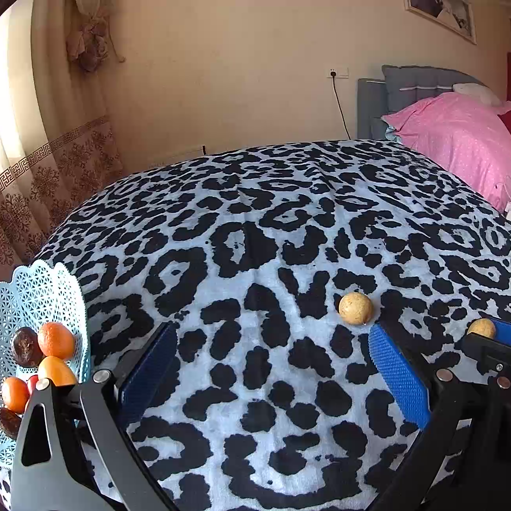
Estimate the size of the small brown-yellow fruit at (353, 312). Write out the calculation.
Real span ≈ 2.4 cm
Edge pixels: (348, 323), (363, 294)
Apparent span = sqrt((363 - 348)^2 + (323 - 294)^2) = 33 px
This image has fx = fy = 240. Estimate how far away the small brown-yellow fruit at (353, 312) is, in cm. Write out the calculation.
Distance from the camera = focal length * real span / apparent span = 240 * 2.4 / 33 = 17.5 cm
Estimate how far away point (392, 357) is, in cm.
8.6
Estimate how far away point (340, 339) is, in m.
0.174
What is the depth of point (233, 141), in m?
1.456
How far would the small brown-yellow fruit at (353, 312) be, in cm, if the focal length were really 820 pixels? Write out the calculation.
Distance from the camera = focal length * real span / apparent span = 820 * 2.4 / 33 = 59.6 cm
